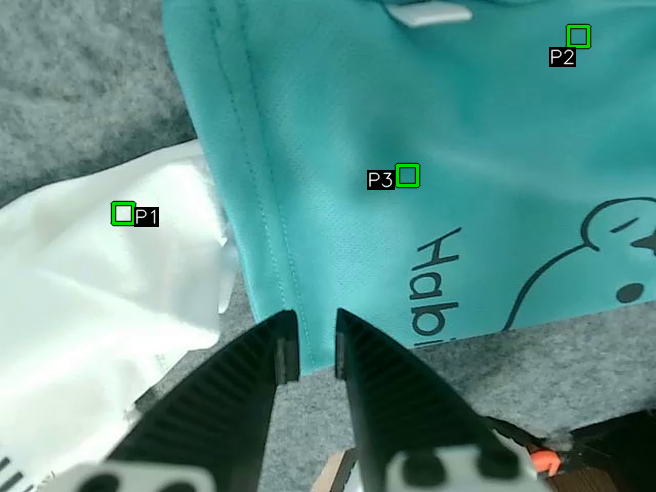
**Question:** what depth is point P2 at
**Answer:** 0.135m

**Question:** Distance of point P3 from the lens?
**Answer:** 0.151m

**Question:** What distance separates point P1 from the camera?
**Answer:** 0.129m

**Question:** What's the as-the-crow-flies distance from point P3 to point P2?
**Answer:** 0.063m

